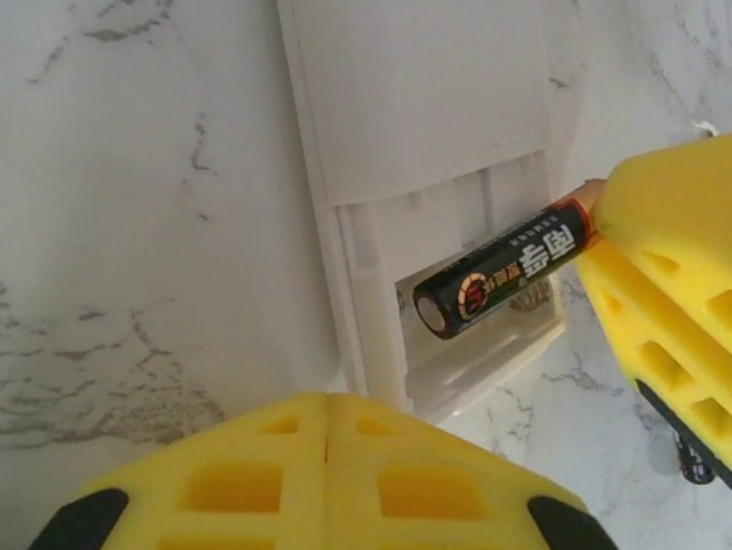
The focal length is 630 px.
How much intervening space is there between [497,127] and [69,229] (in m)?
0.068

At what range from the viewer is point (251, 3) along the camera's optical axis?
8.6 cm

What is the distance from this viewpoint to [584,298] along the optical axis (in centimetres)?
16.6

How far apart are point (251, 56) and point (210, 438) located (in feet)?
0.171

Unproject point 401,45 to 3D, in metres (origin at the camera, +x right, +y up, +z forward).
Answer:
(0.005, 0.032, 0.086)

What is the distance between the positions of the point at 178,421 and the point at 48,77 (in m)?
0.046

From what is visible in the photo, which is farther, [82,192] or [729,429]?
[729,429]

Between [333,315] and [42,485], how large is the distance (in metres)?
0.048

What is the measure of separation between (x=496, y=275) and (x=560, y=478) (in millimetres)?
81

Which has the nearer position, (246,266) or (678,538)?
(246,266)

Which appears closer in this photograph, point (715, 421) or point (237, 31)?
point (237, 31)

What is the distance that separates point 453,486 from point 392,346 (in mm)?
27

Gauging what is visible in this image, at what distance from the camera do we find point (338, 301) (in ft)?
0.312

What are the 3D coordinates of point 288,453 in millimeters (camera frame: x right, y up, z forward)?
(-9, -20, 73)

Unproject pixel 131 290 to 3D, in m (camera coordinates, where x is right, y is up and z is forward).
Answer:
(-0.029, -0.002, 0.077)

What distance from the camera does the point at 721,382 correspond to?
0.111m

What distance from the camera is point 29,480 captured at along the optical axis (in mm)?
69

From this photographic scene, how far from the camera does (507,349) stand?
11.9 cm

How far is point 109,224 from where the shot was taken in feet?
0.242

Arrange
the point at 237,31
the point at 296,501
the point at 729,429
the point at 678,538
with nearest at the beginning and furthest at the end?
the point at 296,501, the point at 237,31, the point at 729,429, the point at 678,538

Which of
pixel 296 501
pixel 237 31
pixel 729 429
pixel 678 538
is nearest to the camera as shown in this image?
pixel 296 501

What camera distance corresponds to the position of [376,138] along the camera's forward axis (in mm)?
86

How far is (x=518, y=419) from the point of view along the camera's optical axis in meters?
0.146
